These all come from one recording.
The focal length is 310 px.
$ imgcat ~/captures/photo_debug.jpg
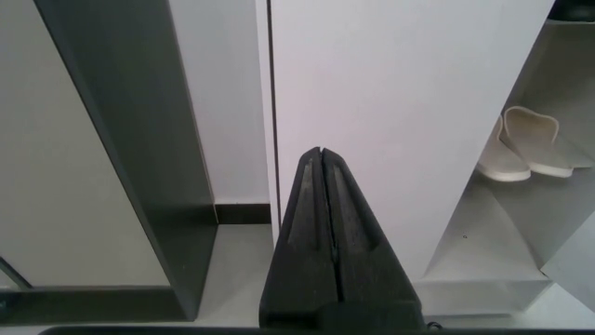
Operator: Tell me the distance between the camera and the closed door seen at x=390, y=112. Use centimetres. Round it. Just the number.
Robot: 32
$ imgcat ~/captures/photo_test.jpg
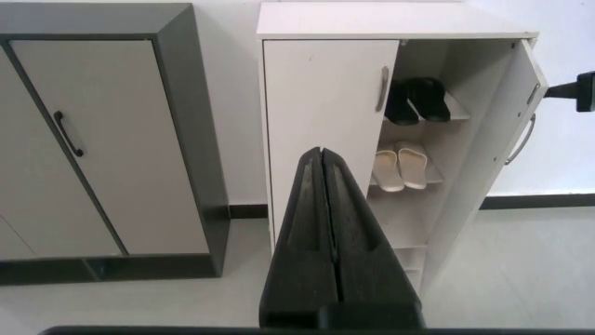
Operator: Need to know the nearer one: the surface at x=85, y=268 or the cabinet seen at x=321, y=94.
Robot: cabinet seen at x=321, y=94
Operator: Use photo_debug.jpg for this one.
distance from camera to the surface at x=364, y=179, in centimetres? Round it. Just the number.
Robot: 38
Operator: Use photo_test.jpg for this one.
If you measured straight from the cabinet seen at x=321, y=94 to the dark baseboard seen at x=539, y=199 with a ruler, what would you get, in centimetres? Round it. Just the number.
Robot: 118
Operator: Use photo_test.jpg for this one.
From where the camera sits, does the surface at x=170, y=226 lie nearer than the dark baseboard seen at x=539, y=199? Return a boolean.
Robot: True
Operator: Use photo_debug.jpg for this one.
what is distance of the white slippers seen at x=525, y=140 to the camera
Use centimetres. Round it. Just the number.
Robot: 49
